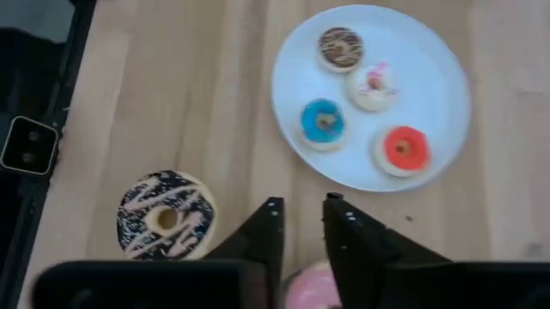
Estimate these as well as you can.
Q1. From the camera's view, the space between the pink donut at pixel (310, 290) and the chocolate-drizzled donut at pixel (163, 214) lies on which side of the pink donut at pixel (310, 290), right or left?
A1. left

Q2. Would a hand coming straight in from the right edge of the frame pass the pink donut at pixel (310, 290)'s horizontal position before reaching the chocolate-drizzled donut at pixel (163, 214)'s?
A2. yes

